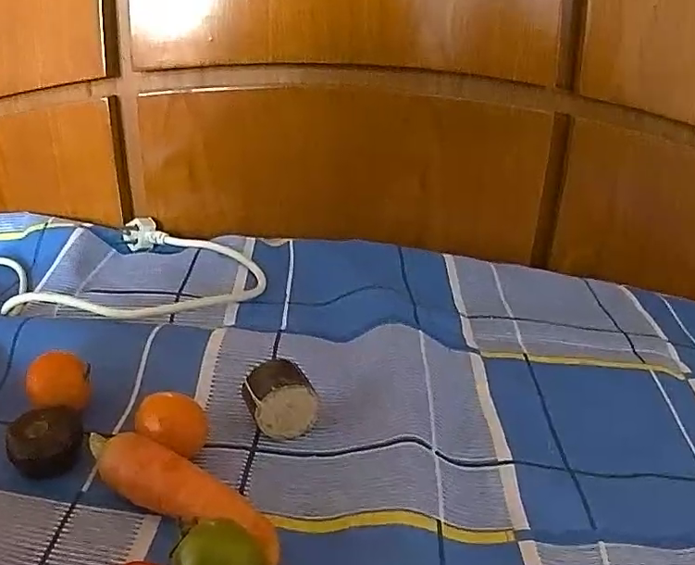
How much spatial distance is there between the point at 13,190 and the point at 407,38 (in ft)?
1.281

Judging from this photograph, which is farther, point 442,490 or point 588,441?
point 588,441

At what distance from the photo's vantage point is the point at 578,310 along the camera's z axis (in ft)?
1.424

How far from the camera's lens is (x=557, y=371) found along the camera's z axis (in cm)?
35.1

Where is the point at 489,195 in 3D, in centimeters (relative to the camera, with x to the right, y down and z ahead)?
(12.7, -8.2, 50.3)

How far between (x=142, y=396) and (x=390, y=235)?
0.938 ft

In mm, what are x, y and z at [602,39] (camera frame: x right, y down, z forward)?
(221, -227, 435)

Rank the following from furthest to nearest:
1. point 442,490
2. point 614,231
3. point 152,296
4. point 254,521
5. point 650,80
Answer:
point 614,231 → point 650,80 → point 152,296 → point 442,490 → point 254,521

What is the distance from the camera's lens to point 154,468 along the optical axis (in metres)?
0.220

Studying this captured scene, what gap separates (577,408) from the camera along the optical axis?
1.037ft

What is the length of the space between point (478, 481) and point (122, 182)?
16.33 inches

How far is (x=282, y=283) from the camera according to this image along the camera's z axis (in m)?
0.433

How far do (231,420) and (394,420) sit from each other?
86 millimetres

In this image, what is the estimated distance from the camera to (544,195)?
50.1cm

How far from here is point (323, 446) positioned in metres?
0.273

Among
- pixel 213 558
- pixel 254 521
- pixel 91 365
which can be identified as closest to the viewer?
pixel 213 558

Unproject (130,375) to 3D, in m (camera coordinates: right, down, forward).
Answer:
(-0.126, 0.050, 0.312)

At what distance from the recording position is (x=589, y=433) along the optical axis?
296 mm

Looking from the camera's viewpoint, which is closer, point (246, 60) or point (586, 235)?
point (246, 60)

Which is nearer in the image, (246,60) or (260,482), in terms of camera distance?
(260,482)

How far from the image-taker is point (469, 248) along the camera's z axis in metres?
0.524

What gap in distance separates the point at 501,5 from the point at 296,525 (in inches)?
16.93

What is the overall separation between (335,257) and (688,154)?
35.5 centimetres
